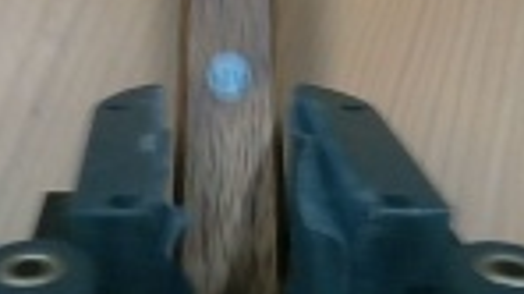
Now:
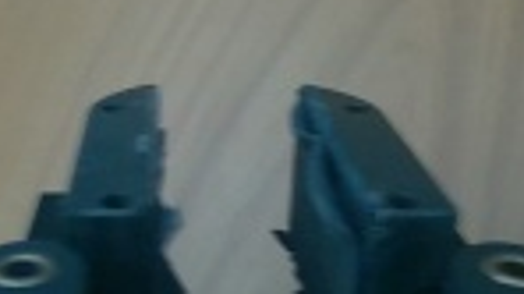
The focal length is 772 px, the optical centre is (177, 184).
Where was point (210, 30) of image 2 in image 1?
out of view
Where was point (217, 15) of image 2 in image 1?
out of view
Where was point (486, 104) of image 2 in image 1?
out of view
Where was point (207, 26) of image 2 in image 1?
out of view
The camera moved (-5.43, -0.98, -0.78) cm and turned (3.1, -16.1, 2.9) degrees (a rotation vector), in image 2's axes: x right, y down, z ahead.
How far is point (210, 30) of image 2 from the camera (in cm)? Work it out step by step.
Match in image 1: out of view, so can't triangulate
Depth by eye: about 18.2 cm
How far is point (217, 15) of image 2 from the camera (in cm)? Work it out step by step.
Match in image 1: out of view, so can't triangulate
Depth by eye: about 18.3 cm
